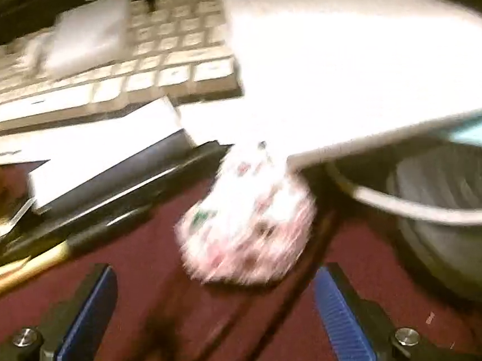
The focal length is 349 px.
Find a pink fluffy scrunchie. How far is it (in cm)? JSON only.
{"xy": [249, 228], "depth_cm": 13.1}
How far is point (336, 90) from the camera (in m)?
0.148
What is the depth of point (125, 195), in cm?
17.8
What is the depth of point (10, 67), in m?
0.285
